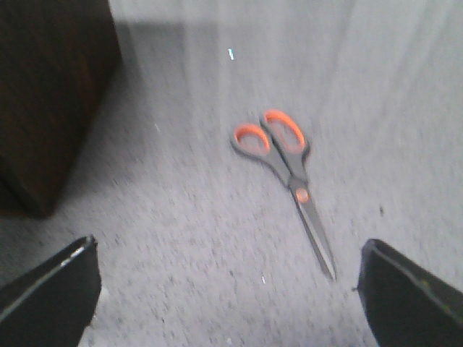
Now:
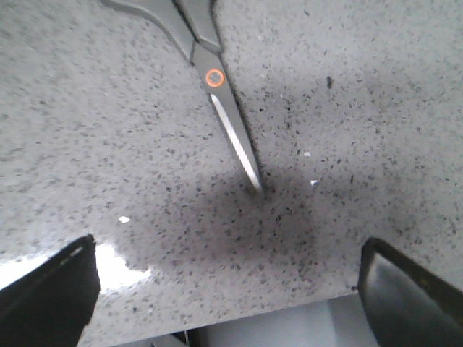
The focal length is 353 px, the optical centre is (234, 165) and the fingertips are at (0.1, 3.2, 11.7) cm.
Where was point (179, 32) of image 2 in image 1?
[281, 168]
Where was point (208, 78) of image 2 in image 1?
[298, 195]
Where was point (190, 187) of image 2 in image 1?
[280, 261]
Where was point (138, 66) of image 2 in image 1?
[254, 186]
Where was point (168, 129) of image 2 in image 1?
[268, 223]
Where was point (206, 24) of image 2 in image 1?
[298, 165]
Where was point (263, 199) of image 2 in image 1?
[334, 279]
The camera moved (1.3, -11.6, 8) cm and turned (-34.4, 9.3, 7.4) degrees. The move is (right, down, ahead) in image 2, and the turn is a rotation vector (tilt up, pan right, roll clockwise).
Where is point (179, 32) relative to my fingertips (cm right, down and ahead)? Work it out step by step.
Match in image 1: (281, 168)
Lens distortion: small
Without the rotation = (281, 168) rotated by (34.4, -9.3, -7.4) degrees = (209, -75)
Parallax in y = -75 - 32 = -107 px
Pixels from centre = -75 - 165 = -240 px
Depth = (focal length * move down - pixels from centre * move ahead) / parallax = (353 * (-11.6) - (-240) * 8) / (-107) = (-4094.8 - (-1920)) / (-107) = -2174.8 / (-107) = 20.3 cm
Right of the camera = (x - centre x) * depth / focal length = (179 - 234) * 20.3 / 353 = -3.2 cm
Down from the camera = (y - centre y) * depth / focal length = (32 - 165) * 20.3 / 353 = -7.6 cm
Offset = (right, down, depth) - fingertips = (-3.2, -7.6, 20.3) - (0.1, 3.2, 11.7) = (-3.3, -10.8, 8.6) cm
Would closing now pinch that exact spot? no
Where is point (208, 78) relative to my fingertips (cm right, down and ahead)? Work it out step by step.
Match in image 1: (298, 195)
Lens distortion: small
Without the rotation = (298, 195) rotated by (34.4, -9.3, -7.4) degrees = (232, -40)
Parallax in y = -40 - 78 = -118 px
Pixels from centre = -40 - 165 = -205 px
Depth = (focal length * move down - pixels from centre * move ahead) / parallax = (353 * (-11.6) - (-205) * 8) / (-118) = (-4094.8 - (-1640)) / (-118) = -2454.8 / (-118) = 20.8 cm
Right of the camera = (x - centre x) * depth / focal length = (208 - 234) * 20.8 / 353 = -1.5 cm
Down from the camera = (y - centre y) * depth / focal length = (78 - 165) * 20.8 / 353 = -5.1 cm
Offset = (right, down, depth) - fingertips = (-1.5, -5.1, 20.8) - (0.1, 3.2, 11.7) = (-1.6, -8.3, 9.1) cm
Would closing now pinch that exact spot? no
